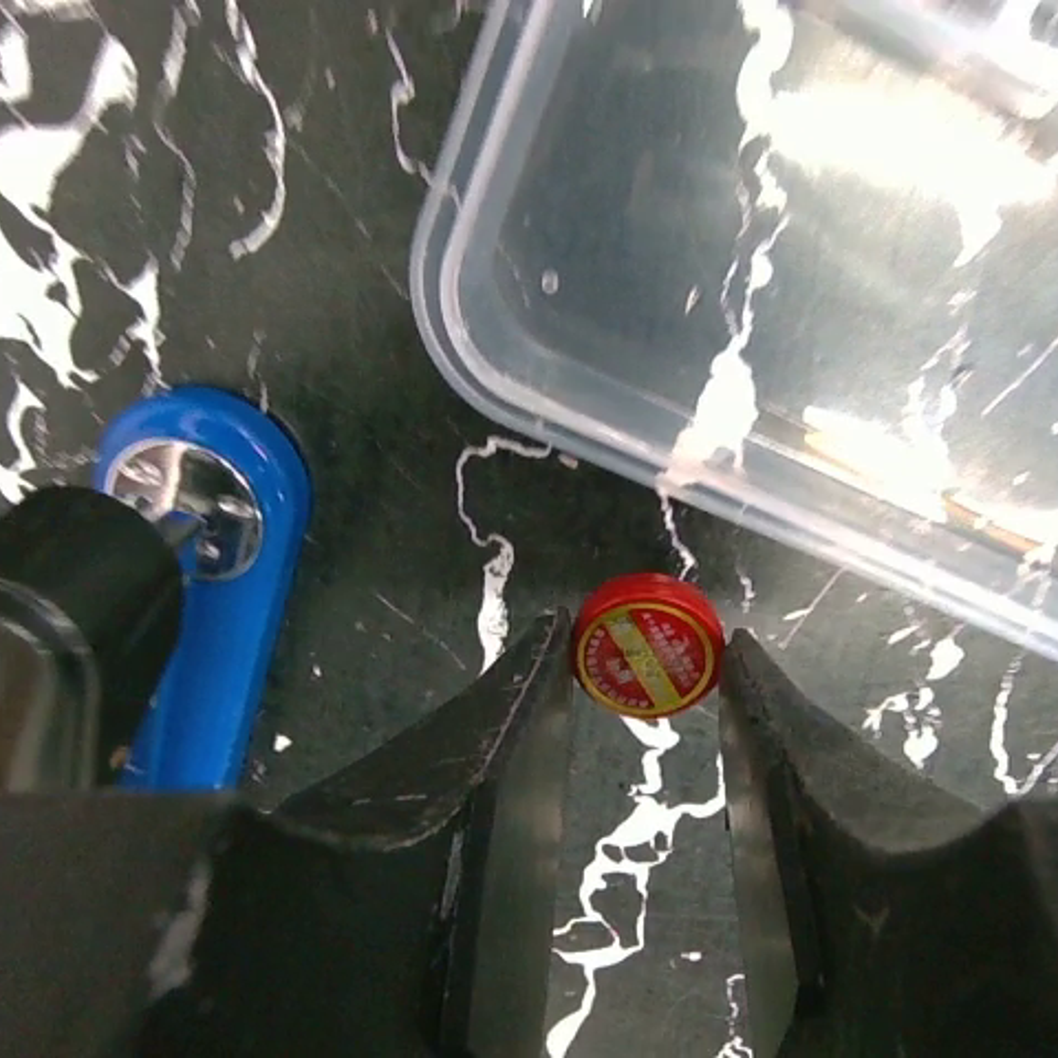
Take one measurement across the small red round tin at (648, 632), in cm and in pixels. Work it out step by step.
True size ≈ 2.5 cm
Endpoints: (648, 574), (648, 719)
Size in the image = 719 - 574 = 145 px
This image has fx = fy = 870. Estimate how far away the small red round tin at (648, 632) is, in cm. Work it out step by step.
Depth = focal length * true size / size in the image = 870 * 2.5 / 145 = 15.0 cm
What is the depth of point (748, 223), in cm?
14.0
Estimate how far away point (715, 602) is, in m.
0.170
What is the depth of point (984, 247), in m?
0.140
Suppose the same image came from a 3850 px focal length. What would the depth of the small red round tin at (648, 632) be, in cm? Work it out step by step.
Depth = focal length * true size / size in the image = 3850 * 2.5 / 145 = 66.4 cm
